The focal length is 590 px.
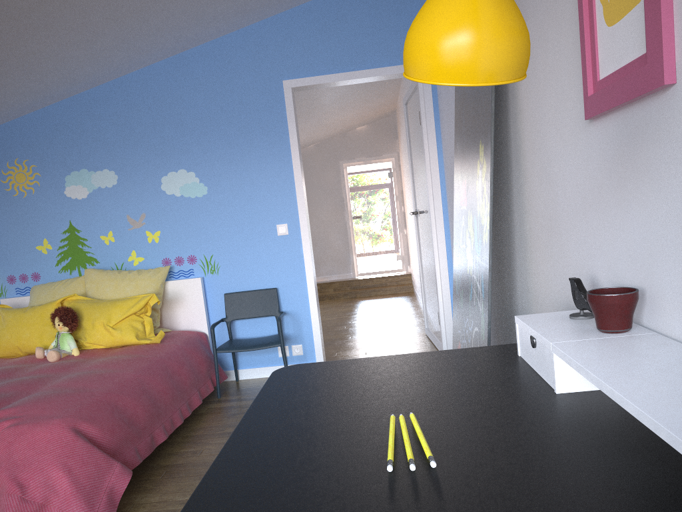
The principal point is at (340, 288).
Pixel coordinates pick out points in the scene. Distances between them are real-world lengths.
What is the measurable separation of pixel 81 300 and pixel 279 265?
4.47ft

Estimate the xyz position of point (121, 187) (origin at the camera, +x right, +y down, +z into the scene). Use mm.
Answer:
(-1618, -743, 4349)

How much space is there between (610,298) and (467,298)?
1.43m

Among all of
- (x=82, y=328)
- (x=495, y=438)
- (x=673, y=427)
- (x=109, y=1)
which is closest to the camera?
(x=673, y=427)

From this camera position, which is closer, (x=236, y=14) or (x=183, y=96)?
(x=236, y=14)

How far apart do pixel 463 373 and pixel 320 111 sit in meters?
7.13

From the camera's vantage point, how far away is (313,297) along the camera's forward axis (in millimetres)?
4354

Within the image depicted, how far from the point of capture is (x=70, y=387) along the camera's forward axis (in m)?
2.87

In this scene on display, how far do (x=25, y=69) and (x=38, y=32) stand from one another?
483mm

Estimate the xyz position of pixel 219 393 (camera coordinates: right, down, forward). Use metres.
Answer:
(-0.83, 0.72, 4.03)

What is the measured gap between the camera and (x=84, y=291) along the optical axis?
13.7ft

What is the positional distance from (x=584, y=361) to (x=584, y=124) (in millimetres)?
677

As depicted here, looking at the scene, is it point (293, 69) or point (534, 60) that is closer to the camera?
point (534, 60)

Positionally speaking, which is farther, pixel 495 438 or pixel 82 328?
pixel 82 328

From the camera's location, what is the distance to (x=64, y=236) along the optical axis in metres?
4.42

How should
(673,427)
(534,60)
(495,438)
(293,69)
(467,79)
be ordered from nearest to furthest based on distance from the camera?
(467,79)
(673,427)
(495,438)
(534,60)
(293,69)

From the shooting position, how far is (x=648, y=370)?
2.92 feet

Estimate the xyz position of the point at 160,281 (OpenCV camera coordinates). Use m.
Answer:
(-1.28, -0.05, 4.20)

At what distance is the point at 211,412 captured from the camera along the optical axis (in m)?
3.74

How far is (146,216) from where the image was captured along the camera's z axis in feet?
14.3

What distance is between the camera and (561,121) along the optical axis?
155 cm

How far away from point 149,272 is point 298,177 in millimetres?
1257

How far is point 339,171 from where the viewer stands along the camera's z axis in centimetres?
1066
